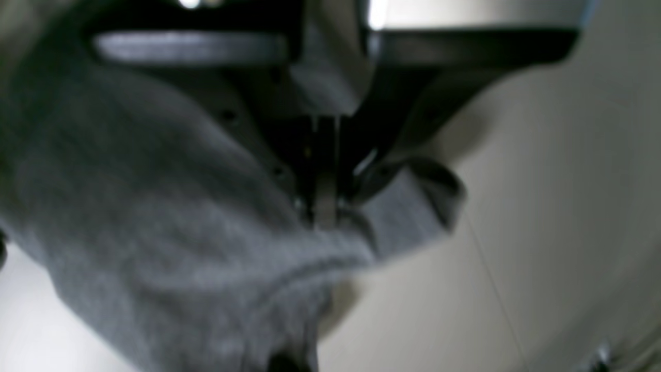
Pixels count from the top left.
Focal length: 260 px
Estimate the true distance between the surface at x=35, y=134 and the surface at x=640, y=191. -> 54.1 cm
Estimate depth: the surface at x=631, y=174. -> 29.1 cm
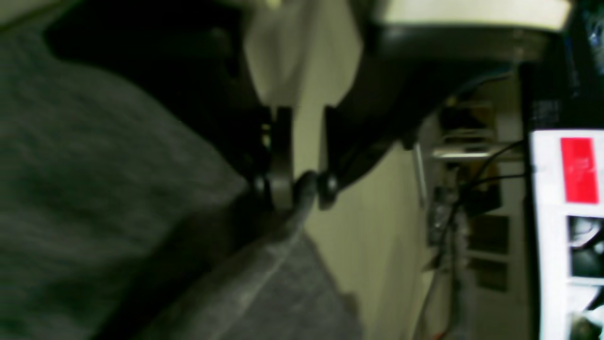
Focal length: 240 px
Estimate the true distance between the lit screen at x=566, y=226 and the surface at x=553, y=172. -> 9.3 cm
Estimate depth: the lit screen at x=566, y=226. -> 40.9 cm
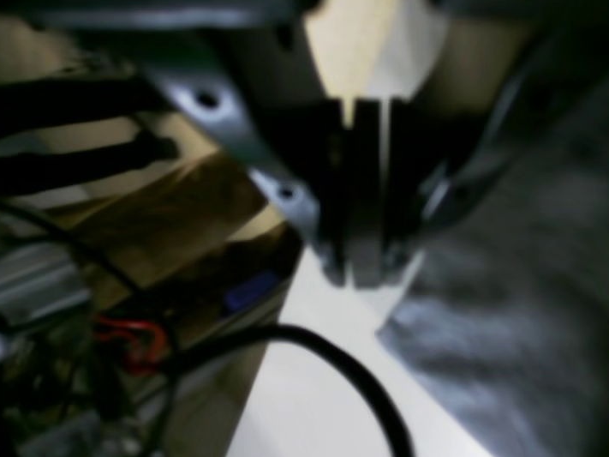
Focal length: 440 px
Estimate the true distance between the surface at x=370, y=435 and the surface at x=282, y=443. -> 16.2 cm
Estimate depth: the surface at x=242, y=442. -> 56.7 cm
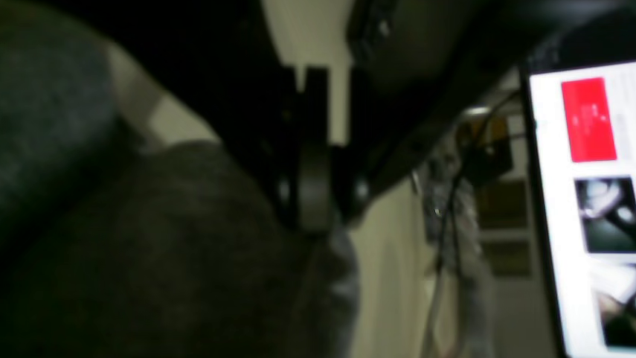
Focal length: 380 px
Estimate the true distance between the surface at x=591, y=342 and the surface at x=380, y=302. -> 28.6 cm
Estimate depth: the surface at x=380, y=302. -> 46.3 cm
